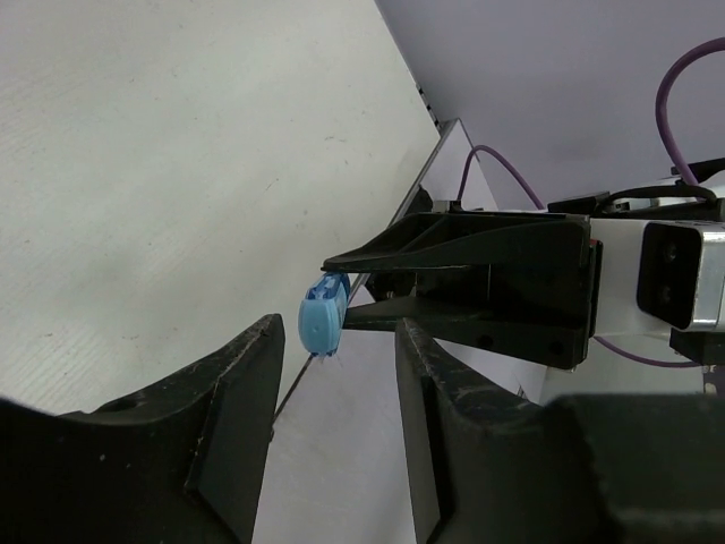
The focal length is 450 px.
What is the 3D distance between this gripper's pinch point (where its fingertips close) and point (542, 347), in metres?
0.117

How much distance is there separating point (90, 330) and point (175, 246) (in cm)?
9.3

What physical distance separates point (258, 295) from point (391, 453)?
0.284 m

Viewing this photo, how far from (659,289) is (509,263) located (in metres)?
0.064

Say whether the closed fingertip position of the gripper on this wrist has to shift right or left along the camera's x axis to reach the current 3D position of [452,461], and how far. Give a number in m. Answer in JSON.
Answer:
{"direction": "right", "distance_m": 0.020}

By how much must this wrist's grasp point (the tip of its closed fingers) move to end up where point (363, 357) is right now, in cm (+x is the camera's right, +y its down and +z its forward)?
(1.6, 8.1, 38.9)

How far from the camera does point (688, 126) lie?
623 mm

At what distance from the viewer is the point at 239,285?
41.7 centimetres

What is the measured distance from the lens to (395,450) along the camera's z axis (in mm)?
575

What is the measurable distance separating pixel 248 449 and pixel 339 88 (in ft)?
1.693

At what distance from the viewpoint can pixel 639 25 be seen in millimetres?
563

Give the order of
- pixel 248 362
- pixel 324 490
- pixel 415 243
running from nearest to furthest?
pixel 248 362 < pixel 415 243 < pixel 324 490

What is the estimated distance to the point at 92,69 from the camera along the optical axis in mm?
333

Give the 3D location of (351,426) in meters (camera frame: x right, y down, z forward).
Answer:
(-0.003, 0.174, 0.514)

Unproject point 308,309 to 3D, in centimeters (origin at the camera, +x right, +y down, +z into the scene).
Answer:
(-1.6, 1.2, 16.1)

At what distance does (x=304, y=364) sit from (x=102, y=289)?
0.212 metres

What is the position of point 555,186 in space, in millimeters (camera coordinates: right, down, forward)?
(357, -159, 784)

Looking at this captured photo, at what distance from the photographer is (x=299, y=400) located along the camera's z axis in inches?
18.05

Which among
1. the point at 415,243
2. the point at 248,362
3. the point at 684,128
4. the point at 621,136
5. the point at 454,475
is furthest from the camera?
the point at 621,136

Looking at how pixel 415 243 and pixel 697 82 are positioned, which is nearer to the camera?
pixel 415 243

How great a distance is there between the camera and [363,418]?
0.530 meters

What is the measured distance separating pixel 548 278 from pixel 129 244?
0.300 metres

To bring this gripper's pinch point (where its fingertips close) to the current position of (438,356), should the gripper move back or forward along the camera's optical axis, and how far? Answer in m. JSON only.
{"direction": "back", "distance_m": 0.044}

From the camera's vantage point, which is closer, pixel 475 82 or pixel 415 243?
pixel 415 243

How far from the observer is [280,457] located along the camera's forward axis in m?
0.434

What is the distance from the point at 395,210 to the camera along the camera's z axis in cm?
61.8

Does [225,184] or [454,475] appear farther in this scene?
[225,184]
